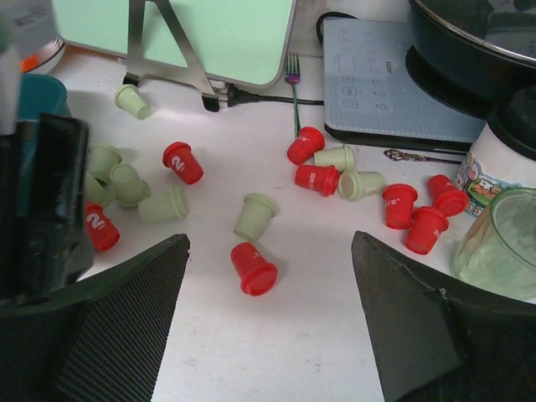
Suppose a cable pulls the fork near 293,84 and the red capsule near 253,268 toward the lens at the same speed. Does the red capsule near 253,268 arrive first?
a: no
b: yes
b
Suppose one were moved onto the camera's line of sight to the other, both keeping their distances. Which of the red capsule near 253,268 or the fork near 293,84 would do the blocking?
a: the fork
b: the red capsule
b
